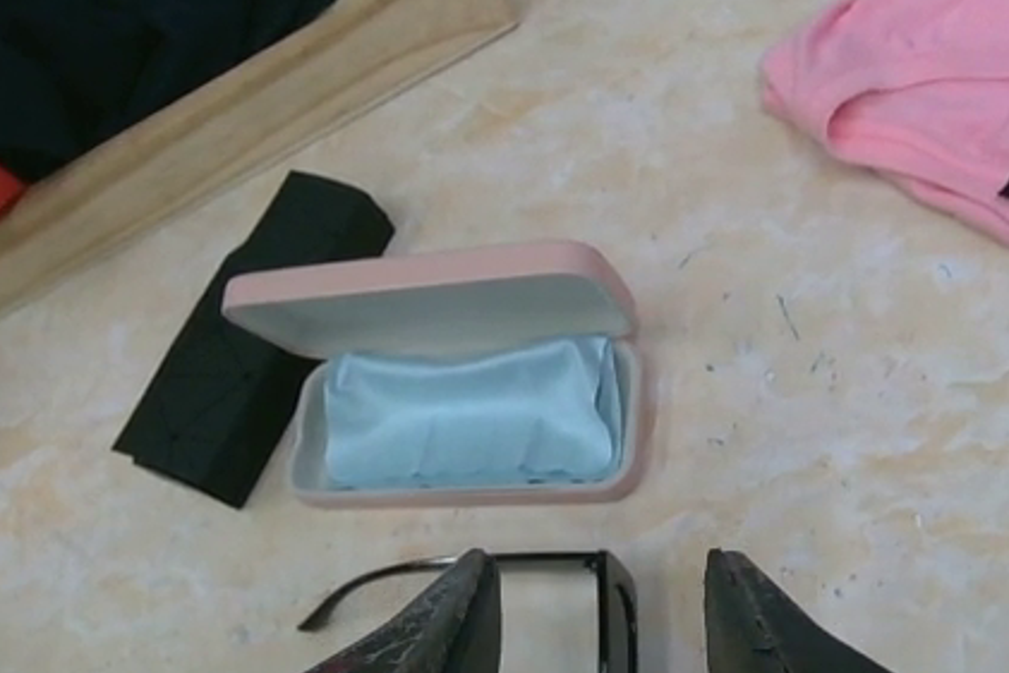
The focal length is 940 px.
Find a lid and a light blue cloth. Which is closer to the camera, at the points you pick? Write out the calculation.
Lid: pixel (473, 300), depth ~ 36.0 cm
Light blue cloth: pixel (521, 417), depth ~ 40.4 cm
Depths: 36.0 < 40.4
Closer: lid
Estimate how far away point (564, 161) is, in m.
0.467
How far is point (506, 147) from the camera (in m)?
0.482
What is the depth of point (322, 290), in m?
0.360
